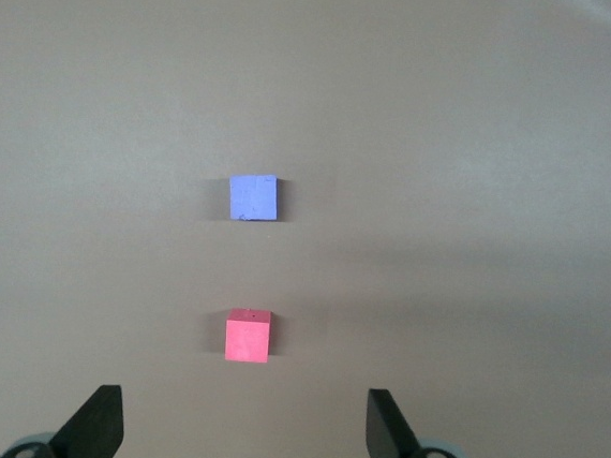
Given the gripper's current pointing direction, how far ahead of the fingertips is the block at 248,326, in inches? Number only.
16.1
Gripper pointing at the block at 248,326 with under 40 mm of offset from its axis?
no
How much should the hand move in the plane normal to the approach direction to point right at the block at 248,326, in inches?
0.9 to the left / 2.9 down
